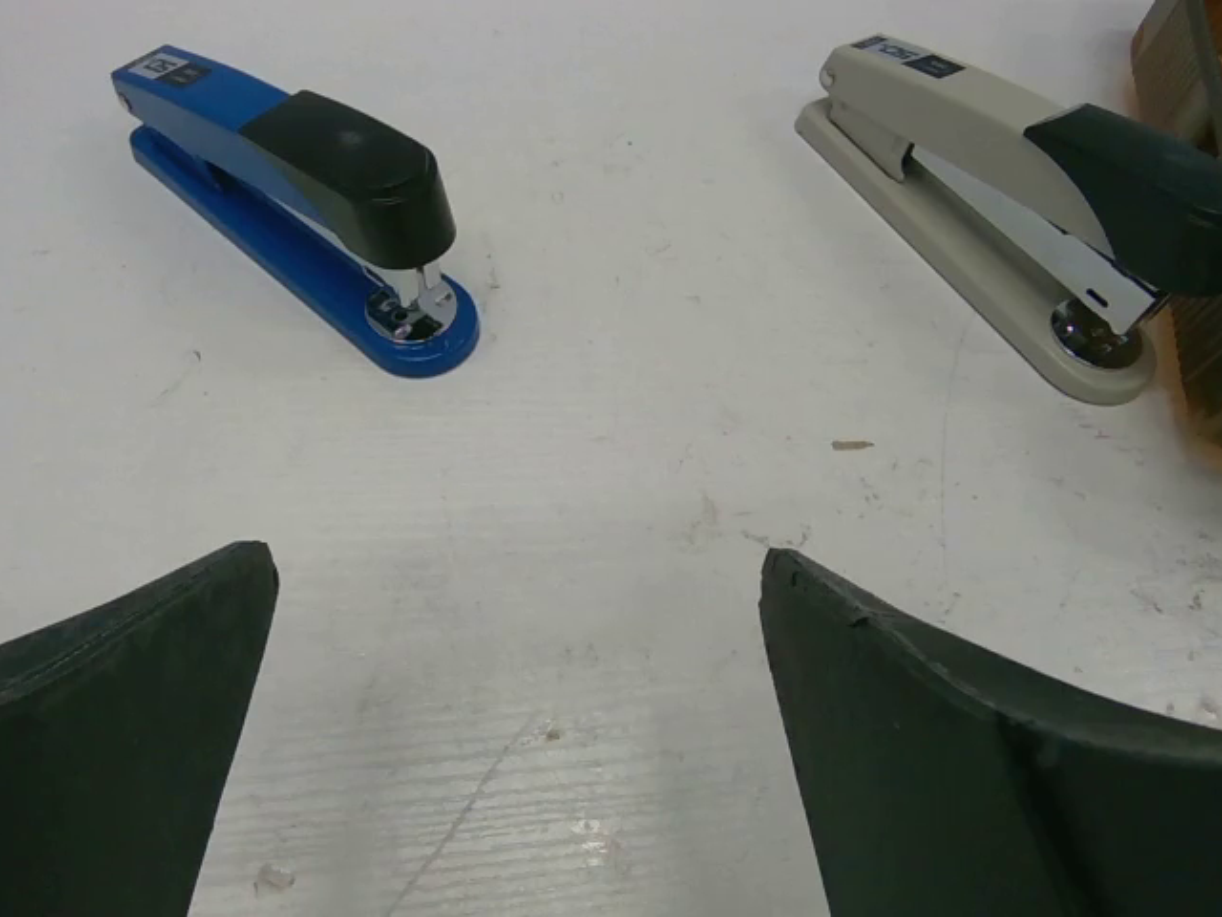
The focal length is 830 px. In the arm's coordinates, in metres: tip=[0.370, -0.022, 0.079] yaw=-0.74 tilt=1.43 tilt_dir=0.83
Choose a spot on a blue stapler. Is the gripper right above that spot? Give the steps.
Blue stapler: at (300, 201)
Spot straight below the gripper: (513, 680)
Offset right in the picture ≈ -0.062 m
Offset up in the picture ≈ 0.115 m
Picture right, in the arm's axes = (cos(yaw), sin(yaw)) = (cos(-0.74), sin(-0.74)) = (0.738, -0.674)
Picture up, in the arm's axes = (-sin(yaw), cos(yaw)) = (0.674, 0.738)
Move = offset right × picture right + offset up × picture up = -0.062 × (0.738, -0.674) + 0.115 × (0.674, 0.738) = (0.032, 0.127) m
Target = tip + move = (0.370, -0.022) + (0.032, 0.127) = (0.402, 0.105) m
Length of the move = √(0.032² + 0.127²) = 0.131 m
Lined up (within 0.02 m)? 0.131 ≥ 0.02, so no
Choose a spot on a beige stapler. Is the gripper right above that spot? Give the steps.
Beige stapler: at (1007, 201)
Spot straight below the gripper: (513, 680)
Offset right in the picture ≈ 0.152 m
Offset up in the picture ≈ 0.145 m
Picture right, in the arm's axes = (cos(yaw), sin(yaw)) = (cos(-0.74), sin(-0.74)) = (0.738, -0.674)
Picture up, in the arm's axes = (-sin(yaw), cos(yaw)) = (0.674, 0.738)
Move = offset right × picture right + offset up × picture up = 0.152 × (0.738, -0.674) + 0.145 × (0.674, 0.738) = (0.210, 0.005) m
Target = tip + move = (0.370, -0.022) + (0.210, 0.005) = (0.580, -0.017) m
Length of the move = √(0.210² + 0.005²) = 0.210 m
Lined up (within 0.02 m)? 0.210 ≥ 0.02, so no
